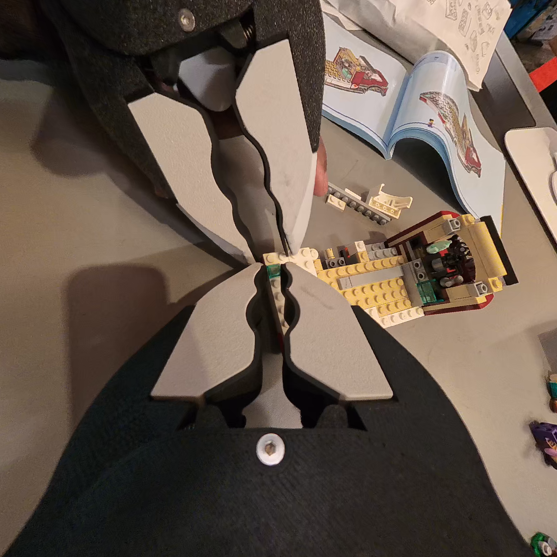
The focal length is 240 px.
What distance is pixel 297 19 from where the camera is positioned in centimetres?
9.0

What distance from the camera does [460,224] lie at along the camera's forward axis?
0.483ft

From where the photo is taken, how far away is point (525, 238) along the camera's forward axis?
28.8 centimetres

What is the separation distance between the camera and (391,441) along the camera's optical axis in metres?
0.054

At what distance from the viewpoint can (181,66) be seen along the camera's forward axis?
107 millimetres

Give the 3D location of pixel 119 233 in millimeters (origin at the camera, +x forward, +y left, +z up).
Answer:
(145, 96, 27)

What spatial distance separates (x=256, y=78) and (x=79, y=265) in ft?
0.427

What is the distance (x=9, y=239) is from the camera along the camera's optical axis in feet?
0.414

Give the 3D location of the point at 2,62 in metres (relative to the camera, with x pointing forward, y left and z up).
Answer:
(0.147, 0.167, 0.130)

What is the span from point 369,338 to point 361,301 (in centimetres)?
8.8

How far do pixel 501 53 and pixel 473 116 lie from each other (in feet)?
0.650

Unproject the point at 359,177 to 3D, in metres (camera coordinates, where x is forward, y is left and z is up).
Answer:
(0.223, -0.073, 0.091)

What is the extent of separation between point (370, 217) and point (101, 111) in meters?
0.193

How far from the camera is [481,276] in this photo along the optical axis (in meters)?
0.143

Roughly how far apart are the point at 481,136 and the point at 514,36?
393.0 cm

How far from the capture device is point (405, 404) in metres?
0.062

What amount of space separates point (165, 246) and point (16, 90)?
12.7 cm

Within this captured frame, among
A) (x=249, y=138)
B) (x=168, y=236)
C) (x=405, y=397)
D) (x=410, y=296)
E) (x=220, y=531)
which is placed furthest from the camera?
(x=410, y=296)

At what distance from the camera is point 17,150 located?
13.8 cm

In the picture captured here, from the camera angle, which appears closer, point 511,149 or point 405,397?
point 405,397

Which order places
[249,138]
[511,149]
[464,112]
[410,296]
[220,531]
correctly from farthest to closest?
[511,149], [464,112], [410,296], [249,138], [220,531]

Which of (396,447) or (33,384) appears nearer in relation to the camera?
(396,447)

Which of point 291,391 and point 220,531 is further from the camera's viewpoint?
point 291,391
